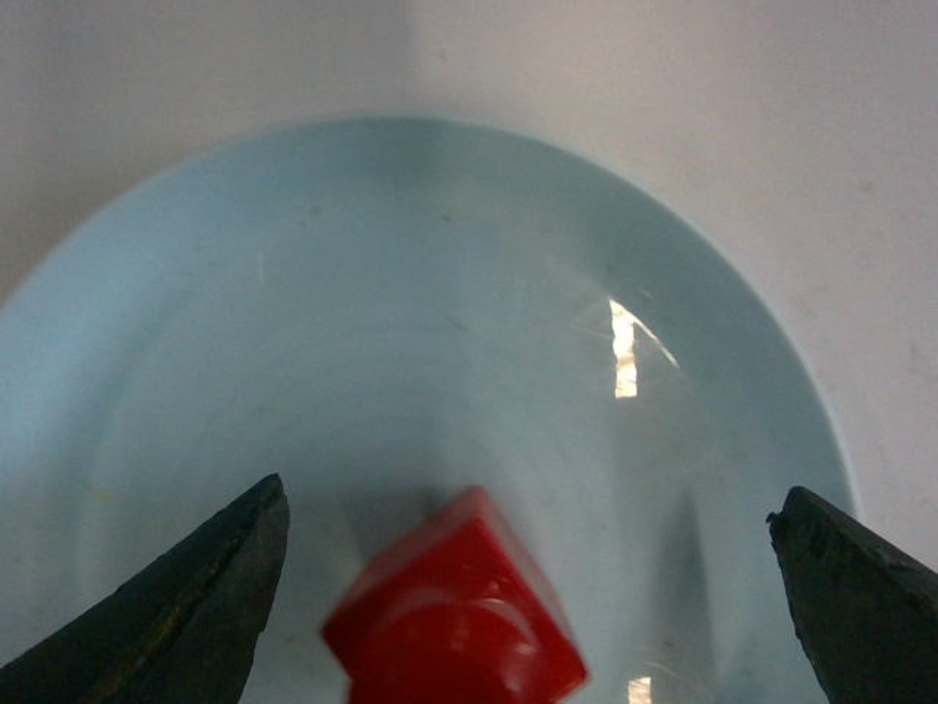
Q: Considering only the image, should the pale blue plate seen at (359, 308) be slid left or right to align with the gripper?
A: Right
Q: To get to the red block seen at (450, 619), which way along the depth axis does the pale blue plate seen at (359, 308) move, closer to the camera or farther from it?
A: Closer
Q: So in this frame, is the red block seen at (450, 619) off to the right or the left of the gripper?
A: Left
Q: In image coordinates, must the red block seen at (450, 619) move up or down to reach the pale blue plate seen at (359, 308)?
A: Up
